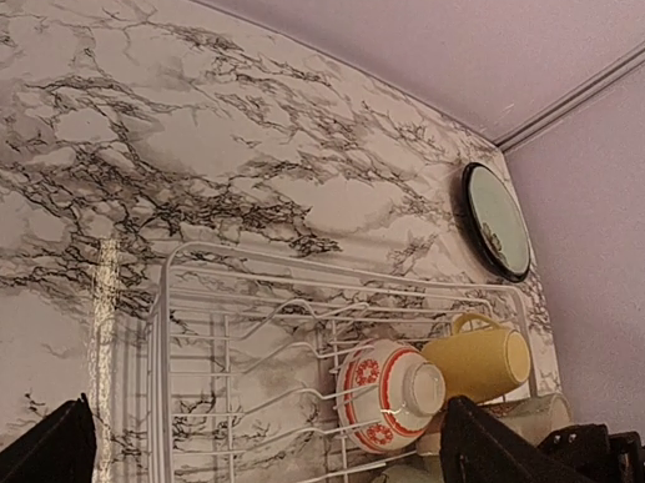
Is the strip of image to the left of the yellow cup wider than the strip to its right?
(A) yes
(B) no
(A)
To centre the yellow cup in the photo, should the camera be panned left or right?
(A) left
(B) right
(B)
